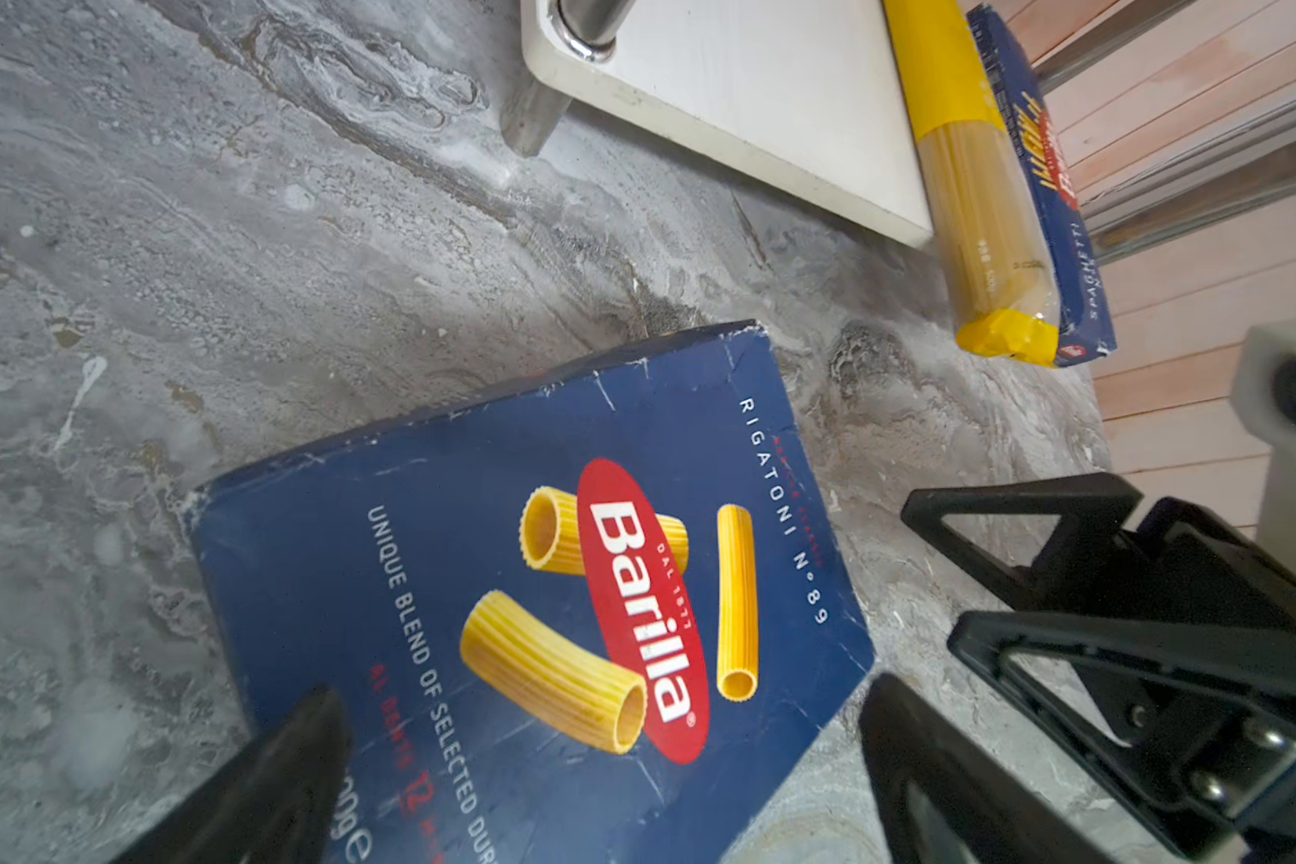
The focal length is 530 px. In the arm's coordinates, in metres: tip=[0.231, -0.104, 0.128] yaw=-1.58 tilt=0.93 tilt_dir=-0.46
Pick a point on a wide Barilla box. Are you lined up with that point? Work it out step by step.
Wide Barilla box: pixel (1084, 340)
Spot straight below the gripper: (500, 685)
Error right in the picture ≈ 0.394 m
Error up in the picture ≈ 0.177 m
Picture right, in the arm's axes = (cos(yaw), sin(yaw)) = (cos(-1.58), sin(-1.58)) = (-0.009, -1.000)
Picture up, in the arm's axes = (-sin(yaw), cos(yaw)) = (1.000, -0.009)
Move = error right × picture right + error up × picture up = 0.394 × (-0.009, -1.000) + 0.177 × (1.000, -0.009) = (0.173, -0.396) m
Goal = tip + move = (0.231, -0.104) + (0.173, -0.396) = (0.404, -0.500) m
Distance to move = √(0.173² + (-0.396)²) = 0.432 m
Lined up (within 0.02 m)? 0.432 ≥ 0.02, so no
